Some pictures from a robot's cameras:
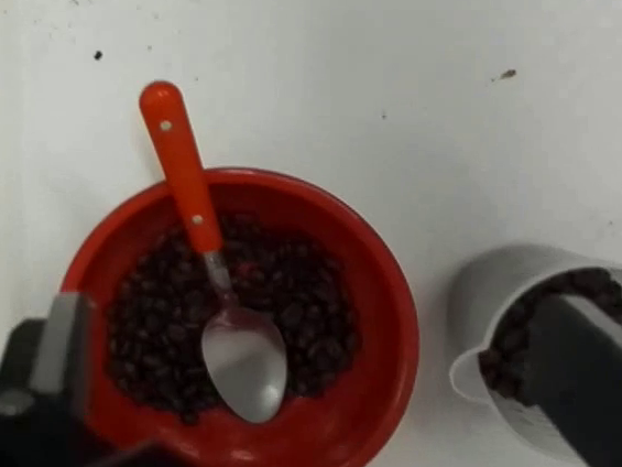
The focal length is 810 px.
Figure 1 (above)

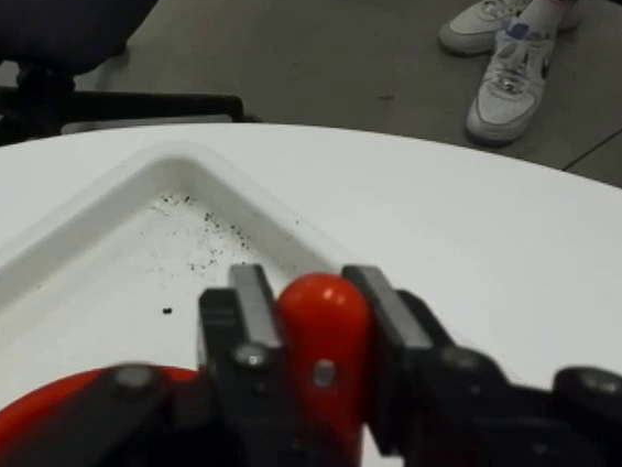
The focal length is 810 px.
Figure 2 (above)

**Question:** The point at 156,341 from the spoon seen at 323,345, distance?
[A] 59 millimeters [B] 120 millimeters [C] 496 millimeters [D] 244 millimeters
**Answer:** [D]

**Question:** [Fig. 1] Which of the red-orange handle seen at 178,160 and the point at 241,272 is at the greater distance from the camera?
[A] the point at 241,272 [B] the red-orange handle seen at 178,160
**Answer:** [A]

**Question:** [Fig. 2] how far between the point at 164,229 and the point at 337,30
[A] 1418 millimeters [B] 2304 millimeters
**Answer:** [A]

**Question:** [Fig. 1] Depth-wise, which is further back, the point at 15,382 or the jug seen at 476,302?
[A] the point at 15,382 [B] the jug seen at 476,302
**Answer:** [B]

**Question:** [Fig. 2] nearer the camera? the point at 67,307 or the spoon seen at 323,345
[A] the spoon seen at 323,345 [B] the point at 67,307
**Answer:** [A]

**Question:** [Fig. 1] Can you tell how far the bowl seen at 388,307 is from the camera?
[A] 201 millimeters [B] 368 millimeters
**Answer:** [B]

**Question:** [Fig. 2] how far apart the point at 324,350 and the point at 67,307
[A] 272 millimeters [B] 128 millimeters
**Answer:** [A]

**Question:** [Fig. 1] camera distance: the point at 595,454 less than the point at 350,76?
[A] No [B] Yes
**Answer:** [B]

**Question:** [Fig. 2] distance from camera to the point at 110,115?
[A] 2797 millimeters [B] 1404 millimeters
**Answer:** [B]

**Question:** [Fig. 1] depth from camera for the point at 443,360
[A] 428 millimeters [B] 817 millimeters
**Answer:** [A]

